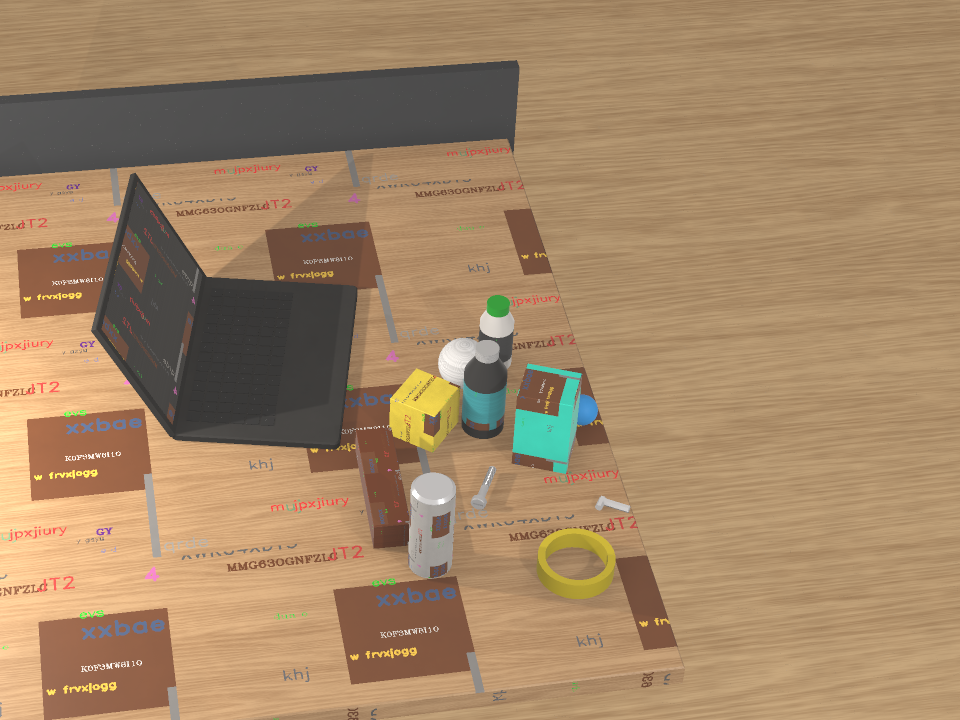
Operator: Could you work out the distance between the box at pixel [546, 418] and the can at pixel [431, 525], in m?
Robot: 0.24
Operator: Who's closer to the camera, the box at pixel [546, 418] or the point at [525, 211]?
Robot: box at pixel [546, 418]
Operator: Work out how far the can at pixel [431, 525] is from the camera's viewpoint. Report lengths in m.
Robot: 2.58
